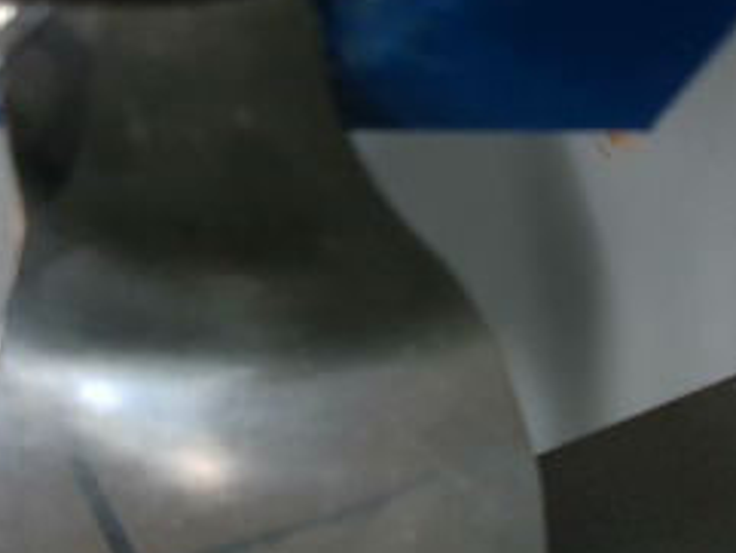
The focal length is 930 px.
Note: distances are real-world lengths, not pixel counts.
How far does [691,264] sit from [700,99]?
0.022 metres

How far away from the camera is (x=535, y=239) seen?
0.116 m

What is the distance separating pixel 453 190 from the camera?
113 millimetres

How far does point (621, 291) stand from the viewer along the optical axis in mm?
120

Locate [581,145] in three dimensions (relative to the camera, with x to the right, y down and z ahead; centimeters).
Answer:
(2.6, -1.6, 11.1)

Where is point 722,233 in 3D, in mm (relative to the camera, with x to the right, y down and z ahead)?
(45, -5, 117)

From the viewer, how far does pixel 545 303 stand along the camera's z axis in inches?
4.74

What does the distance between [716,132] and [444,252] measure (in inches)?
1.42

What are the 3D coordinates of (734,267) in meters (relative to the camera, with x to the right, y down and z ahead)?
(0.048, -0.001, 0.119)

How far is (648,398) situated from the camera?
0.128 meters

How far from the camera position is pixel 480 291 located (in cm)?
11.9

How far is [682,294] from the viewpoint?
121mm

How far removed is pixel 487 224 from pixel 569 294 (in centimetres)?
1.5

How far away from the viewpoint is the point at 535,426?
0.129 meters

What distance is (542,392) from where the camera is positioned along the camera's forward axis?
12.6 cm

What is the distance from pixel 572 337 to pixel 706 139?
0.100ft
